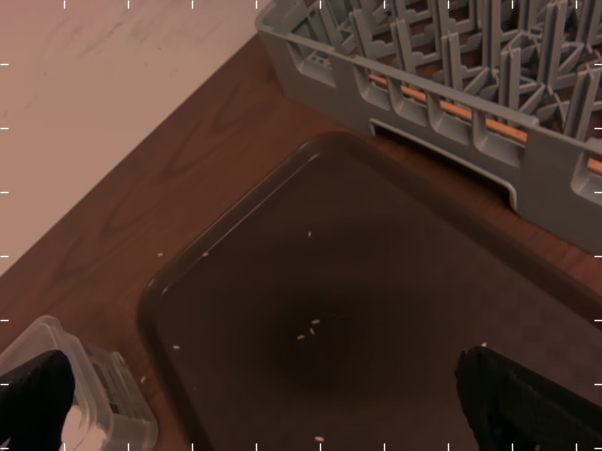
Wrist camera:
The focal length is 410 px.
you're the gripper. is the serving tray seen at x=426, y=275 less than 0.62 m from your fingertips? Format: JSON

{"value": true}

